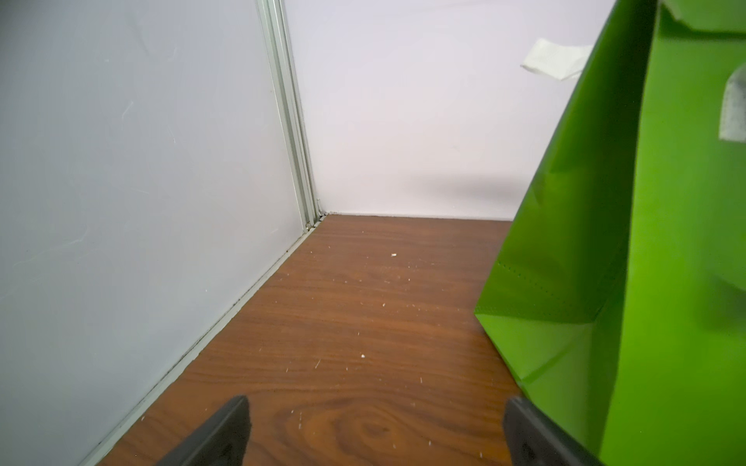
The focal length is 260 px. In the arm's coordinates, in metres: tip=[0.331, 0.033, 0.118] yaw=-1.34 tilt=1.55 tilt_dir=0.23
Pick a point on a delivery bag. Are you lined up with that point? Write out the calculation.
Delivery bag: at (653, 249)
Going straight down, the gripper lands: below the picture
Gap right in the picture ≈ 0.115 m
Gap up in the picture ≈ 0.034 m
Picture right, in the arm's axes = (cos(yaw), sin(yaw)) = (cos(-1.34), sin(-1.34)) = (0.229, -0.973)
Picture up, in the arm's axes = (-sin(yaw), cos(yaw)) = (0.973, 0.229)
Move = gap right × picture right + gap up × picture up = 0.115 × (0.229, -0.973) + 0.034 × (0.973, 0.229) = (0.059, -0.104) m
New position = tip + move = (0.331, 0.033) + (0.059, -0.104) = (0.390, -0.071) m
Length of the move = √(0.059² + (-0.104)²) = 0.120 m
Lined up (within 0.02 m)? 0.120 ≥ 0.02, so no
